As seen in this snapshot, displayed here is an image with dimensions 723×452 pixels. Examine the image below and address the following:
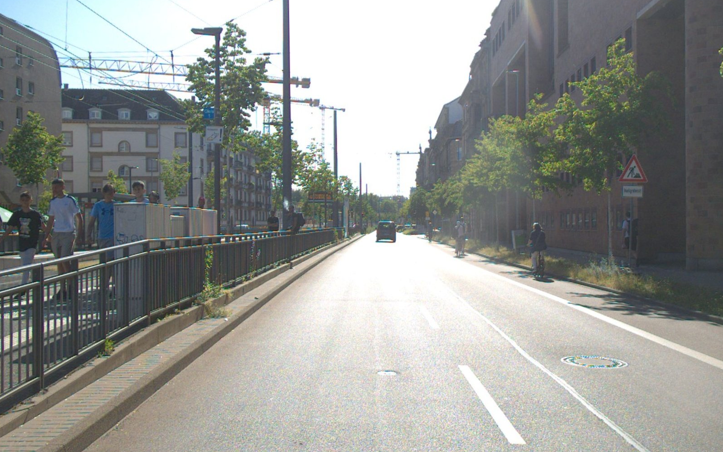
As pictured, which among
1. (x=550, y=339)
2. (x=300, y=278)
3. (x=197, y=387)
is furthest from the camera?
(x=300, y=278)

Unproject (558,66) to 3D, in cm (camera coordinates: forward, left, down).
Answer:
(3875, -1049, -811)

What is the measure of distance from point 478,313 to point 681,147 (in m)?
16.5

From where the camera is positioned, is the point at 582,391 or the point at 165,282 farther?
the point at 165,282

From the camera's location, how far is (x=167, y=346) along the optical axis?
849 cm

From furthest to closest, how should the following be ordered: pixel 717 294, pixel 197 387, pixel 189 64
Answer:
pixel 189 64
pixel 717 294
pixel 197 387

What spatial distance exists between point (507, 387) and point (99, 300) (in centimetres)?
399

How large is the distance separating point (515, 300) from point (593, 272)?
239 inches

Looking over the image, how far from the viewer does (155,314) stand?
28.6 ft

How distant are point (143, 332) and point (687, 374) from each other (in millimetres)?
6067

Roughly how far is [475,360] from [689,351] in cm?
307

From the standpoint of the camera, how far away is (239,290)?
45.5ft

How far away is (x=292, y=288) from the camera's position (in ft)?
58.0

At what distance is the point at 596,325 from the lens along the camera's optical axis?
11.7m

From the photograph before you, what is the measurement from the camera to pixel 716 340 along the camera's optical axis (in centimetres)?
1032

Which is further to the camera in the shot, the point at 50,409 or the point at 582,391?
the point at 582,391

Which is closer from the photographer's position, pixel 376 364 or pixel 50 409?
pixel 50 409

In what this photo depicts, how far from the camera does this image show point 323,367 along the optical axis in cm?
809

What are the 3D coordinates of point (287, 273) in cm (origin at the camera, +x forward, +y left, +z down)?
(2118, 215, 132)

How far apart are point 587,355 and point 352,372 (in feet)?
10.5

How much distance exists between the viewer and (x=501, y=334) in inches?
425

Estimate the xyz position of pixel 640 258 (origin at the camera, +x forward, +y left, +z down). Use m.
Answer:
(24.64, -9.48, 1.04)

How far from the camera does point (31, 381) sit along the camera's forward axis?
554cm
